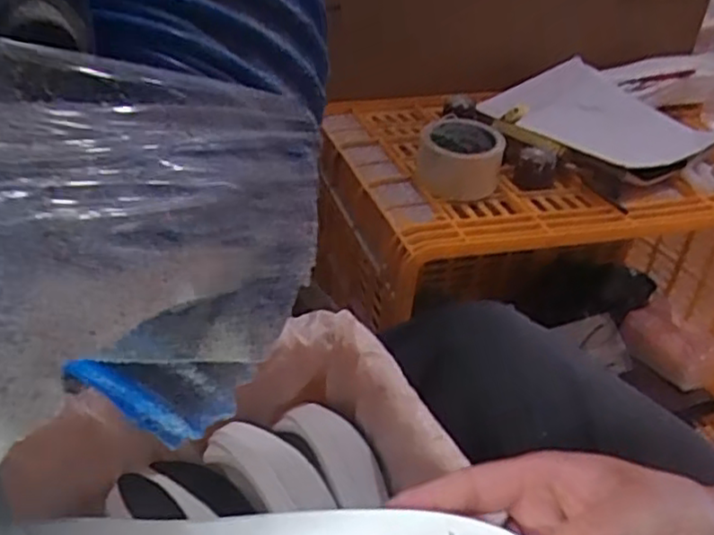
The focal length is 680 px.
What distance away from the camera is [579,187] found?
0.839 m

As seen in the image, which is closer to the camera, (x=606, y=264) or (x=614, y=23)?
(x=614, y=23)

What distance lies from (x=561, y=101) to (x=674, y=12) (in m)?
0.273

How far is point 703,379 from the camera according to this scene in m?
1.153

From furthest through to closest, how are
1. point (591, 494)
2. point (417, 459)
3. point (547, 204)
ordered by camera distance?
1. point (547, 204)
2. point (417, 459)
3. point (591, 494)

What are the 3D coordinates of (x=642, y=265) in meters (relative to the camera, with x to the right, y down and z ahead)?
(0.536, -0.004, 1.316)

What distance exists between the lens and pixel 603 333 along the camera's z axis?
1167 millimetres

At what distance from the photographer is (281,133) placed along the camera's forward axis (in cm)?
18.2

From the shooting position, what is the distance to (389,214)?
0.760 metres

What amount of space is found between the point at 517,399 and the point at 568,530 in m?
0.242

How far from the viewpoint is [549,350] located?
0.535 m

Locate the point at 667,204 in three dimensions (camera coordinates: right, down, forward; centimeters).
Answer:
(35.5, -7.3, 80.4)

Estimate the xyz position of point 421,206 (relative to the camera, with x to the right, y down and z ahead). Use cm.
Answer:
(7.3, -7.0, 78.1)

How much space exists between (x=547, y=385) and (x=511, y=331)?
0.049 metres

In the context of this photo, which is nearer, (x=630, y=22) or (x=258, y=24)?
(x=258, y=24)

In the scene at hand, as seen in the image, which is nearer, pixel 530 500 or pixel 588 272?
pixel 530 500

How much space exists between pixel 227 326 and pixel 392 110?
0.909 meters

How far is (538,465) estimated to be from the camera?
312 millimetres

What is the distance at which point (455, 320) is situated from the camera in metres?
0.584

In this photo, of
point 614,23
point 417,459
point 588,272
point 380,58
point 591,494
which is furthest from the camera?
point 588,272

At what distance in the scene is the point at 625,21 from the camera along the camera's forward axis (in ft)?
3.608

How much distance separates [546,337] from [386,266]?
0.785ft

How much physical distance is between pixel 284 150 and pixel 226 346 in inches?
2.18
